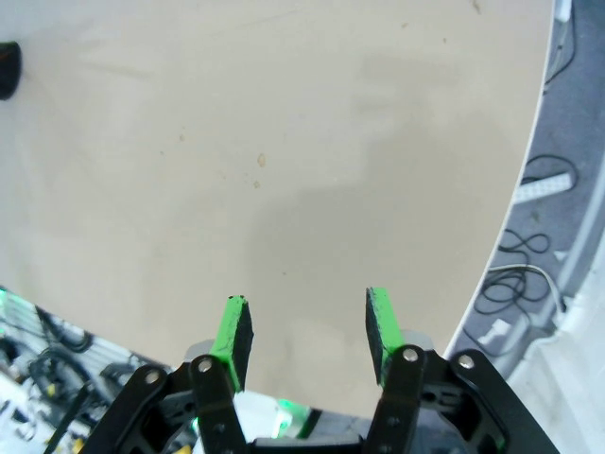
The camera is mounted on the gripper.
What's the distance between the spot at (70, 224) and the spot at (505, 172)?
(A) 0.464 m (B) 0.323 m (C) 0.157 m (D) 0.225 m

A

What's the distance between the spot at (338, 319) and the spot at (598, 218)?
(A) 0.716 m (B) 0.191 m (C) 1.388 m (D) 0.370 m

C

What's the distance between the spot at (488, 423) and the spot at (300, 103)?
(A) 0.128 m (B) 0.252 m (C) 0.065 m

B

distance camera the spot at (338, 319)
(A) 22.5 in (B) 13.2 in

B

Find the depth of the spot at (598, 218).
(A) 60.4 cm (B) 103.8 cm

B

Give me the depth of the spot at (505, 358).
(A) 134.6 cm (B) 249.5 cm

A

